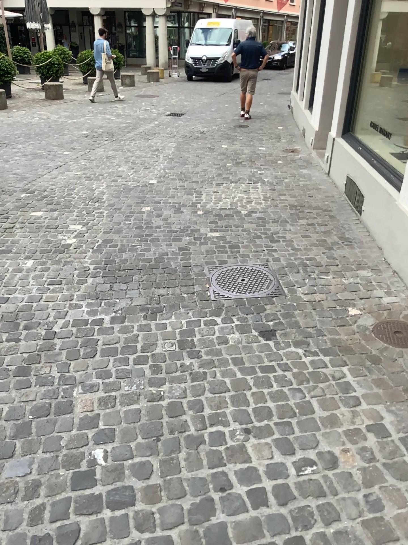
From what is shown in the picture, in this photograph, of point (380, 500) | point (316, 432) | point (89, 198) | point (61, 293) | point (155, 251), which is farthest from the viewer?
point (89, 198)

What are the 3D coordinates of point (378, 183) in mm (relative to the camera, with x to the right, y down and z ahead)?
(1518, -722, 3908)

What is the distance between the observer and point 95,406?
213 centimetres

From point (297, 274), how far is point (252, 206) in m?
1.49

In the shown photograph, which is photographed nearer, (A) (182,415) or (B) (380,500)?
(B) (380,500)

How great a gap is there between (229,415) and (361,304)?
1.35 meters

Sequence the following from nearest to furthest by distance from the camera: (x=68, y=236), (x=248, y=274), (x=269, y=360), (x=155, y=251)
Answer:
1. (x=269, y=360)
2. (x=248, y=274)
3. (x=155, y=251)
4. (x=68, y=236)

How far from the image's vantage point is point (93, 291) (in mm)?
3129

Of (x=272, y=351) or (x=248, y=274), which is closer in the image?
(x=272, y=351)

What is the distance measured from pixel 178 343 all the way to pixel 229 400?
55cm

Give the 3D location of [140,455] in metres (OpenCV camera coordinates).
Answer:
(-0.26, 0.78, 1.87)

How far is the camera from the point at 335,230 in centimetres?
410

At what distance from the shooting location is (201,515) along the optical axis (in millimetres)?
1636

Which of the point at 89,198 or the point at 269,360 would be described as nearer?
the point at 269,360

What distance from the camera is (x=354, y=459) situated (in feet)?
6.06

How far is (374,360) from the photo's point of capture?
2.45 metres

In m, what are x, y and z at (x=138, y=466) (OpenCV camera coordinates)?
(-0.26, 0.81, 1.82)

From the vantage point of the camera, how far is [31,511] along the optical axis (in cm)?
166

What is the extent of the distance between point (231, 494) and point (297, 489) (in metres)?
0.25

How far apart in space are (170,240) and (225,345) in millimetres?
1560

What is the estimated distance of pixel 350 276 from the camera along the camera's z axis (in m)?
3.31

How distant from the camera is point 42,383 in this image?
7.45 feet

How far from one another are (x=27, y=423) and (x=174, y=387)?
690 mm
